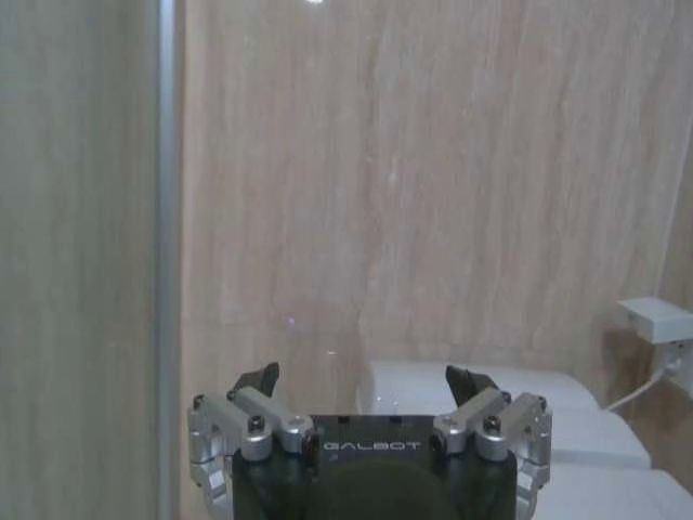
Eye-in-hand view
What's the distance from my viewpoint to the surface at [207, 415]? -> Close to 0.142 meters.
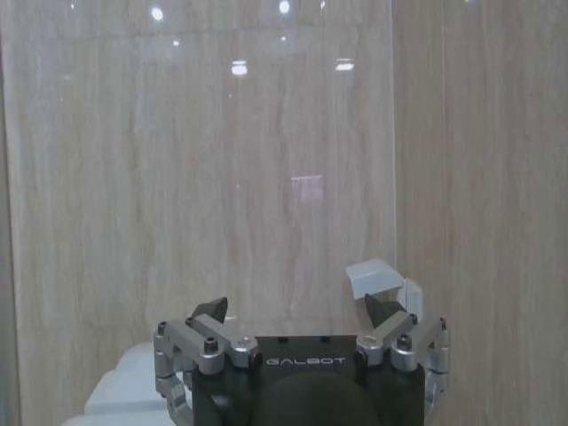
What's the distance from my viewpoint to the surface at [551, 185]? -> Close to 0.302 meters.
